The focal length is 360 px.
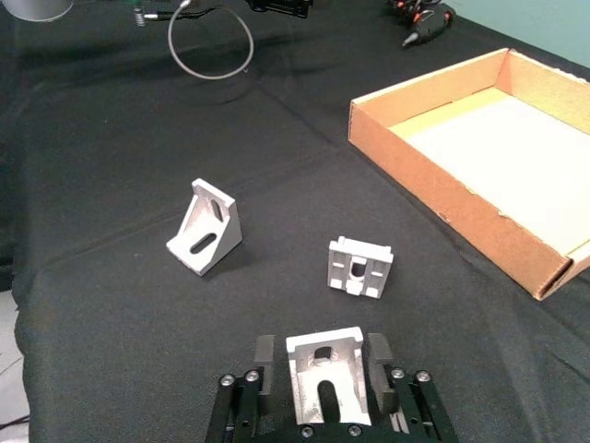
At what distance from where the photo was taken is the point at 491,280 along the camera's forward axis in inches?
9.19

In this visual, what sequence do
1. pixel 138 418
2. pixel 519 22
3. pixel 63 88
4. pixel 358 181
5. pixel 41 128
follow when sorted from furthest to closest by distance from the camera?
pixel 519 22, pixel 63 88, pixel 41 128, pixel 358 181, pixel 138 418

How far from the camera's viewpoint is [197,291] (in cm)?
23.3

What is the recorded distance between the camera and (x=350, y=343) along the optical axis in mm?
156

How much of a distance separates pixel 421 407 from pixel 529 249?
0.14 m

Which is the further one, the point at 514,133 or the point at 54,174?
the point at 514,133

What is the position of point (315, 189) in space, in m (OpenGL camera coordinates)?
(0.017, 0.026, -0.293)

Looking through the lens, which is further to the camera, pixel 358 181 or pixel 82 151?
pixel 82 151

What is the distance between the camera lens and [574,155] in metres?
0.32

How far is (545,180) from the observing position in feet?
0.98

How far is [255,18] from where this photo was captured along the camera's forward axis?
54.2 cm

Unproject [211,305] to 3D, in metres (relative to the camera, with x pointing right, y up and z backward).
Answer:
(-0.052, -0.052, -0.226)

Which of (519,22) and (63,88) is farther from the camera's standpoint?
(519,22)

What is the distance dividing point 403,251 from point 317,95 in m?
0.22

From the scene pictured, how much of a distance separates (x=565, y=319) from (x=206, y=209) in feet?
0.78

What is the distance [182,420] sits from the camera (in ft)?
0.60

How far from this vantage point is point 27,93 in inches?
16.00

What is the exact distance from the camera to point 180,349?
0.21m

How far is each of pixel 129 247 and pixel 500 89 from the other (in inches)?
15.83

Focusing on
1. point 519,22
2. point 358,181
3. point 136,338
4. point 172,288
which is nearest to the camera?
point 136,338

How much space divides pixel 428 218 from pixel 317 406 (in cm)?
16.6

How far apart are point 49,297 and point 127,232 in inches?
2.55

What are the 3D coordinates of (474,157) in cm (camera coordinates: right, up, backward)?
(15.9, 5.7, -31.9)
